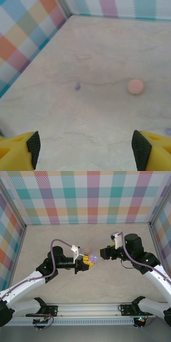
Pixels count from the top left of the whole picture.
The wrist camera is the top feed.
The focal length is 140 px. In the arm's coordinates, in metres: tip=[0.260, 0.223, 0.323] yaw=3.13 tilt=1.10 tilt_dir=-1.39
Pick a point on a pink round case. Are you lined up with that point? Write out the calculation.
Pink round case: at (135, 86)
Spot straight below the gripper: (131, 169)
Gap right in the image ≈ 0.055 m
Gap up in the image ≈ 0.213 m
Image right, in the arm's axes = (cos(yaw), sin(yaw)) = (cos(3.13), sin(3.13)) = (-1.000, 0.012)
Image up, in the arm's axes = (-sin(yaw), cos(yaw)) = (-0.012, -1.000)
Move = gap right · image right + gap up · image up = 0.055 · (-1.000, 0.012) + 0.213 · (-0.012, -1.000) = (-0.058, -0.212) m
Target = tip + move = (0.260, 0.223) + (-0.058, -0.212) = (0.202, 0.011) m
Distance to move = √((-0.058)² + (-0.212)²) = 0.220 m
Lined up (within 0.02 m)? 0.220 ≥ 0.02, so no
